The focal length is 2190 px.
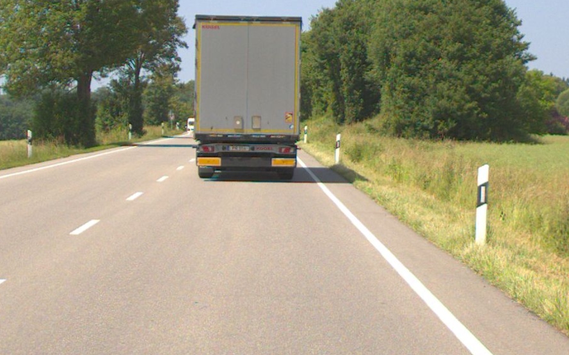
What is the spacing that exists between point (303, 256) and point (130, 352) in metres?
10.0

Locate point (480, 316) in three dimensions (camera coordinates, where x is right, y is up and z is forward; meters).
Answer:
(1.53, -1.08, 17.13)

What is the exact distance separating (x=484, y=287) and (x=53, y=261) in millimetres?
5186

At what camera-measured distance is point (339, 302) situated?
59.6ft

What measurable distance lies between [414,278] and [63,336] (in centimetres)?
643

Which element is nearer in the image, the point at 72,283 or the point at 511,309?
the point at 511,309

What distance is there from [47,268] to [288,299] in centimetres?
402

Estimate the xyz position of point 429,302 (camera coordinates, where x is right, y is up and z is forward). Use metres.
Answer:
(1.20, -1.03, 18.25)

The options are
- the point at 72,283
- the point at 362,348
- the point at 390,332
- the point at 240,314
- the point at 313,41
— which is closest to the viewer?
the point at 362,348

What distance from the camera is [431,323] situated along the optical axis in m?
16.5

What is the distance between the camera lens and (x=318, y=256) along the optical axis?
79.3 ft

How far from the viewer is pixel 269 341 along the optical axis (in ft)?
49.6

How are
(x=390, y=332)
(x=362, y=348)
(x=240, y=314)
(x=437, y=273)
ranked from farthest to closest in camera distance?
(x=437, y=273), (x=240, y=314), (x=390, y=332), (x=362, y=348)

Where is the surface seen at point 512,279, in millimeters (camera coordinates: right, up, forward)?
(2131, -949, 20542)

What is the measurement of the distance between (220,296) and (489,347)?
14.7 feet

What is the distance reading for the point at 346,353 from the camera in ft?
47.2

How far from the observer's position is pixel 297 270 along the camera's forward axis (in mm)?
21989

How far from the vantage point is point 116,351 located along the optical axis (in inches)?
565

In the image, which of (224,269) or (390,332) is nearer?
(390,332)

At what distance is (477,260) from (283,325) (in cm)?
798

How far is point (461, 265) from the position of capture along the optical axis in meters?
23.1

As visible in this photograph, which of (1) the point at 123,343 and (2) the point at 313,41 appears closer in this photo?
(1) the point at 123,343

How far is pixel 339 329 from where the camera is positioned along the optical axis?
627 inches
